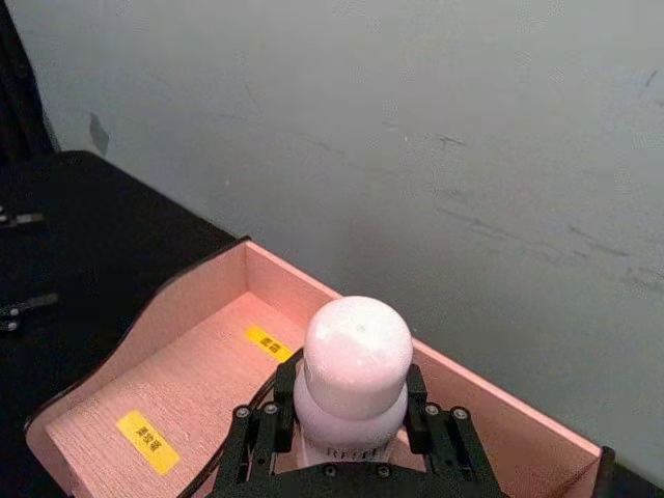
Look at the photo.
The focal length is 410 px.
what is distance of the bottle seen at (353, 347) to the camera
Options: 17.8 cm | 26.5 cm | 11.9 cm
11.9 cm
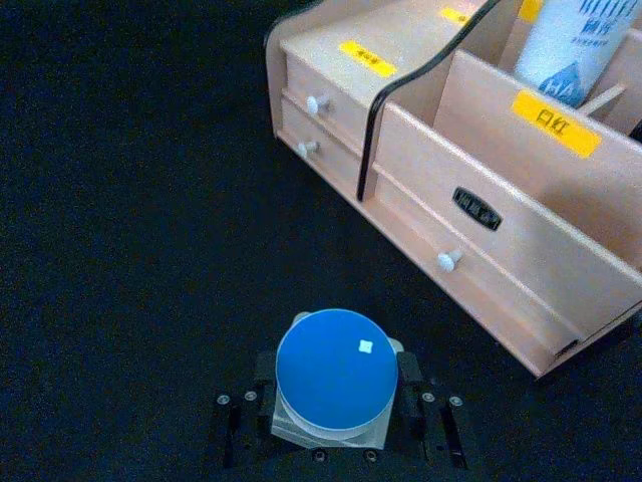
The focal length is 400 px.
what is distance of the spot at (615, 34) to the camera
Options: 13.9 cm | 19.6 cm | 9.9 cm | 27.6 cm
19.6 cm
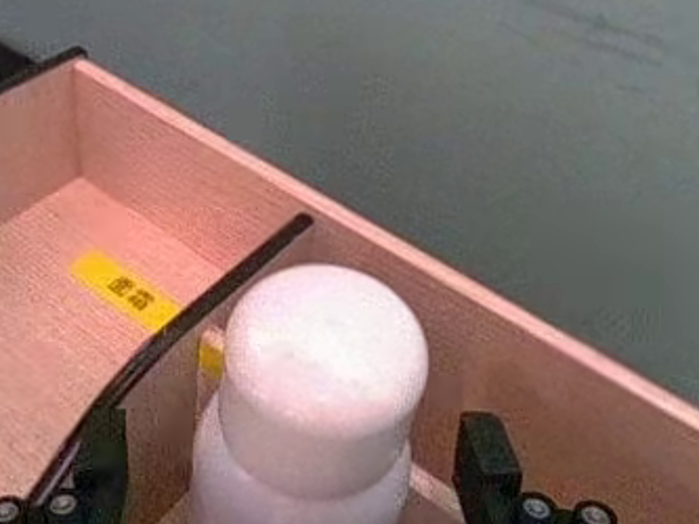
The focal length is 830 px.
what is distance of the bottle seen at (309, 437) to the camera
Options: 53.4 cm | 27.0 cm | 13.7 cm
13.7 cm
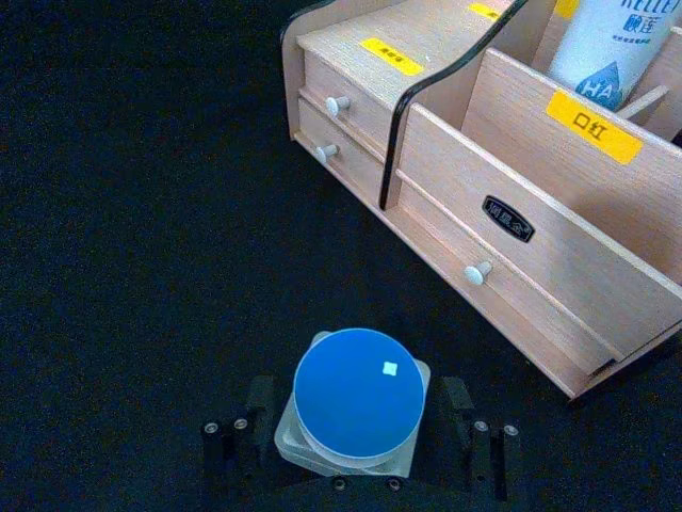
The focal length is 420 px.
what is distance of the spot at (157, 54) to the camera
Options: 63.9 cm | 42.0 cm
42.0 cm
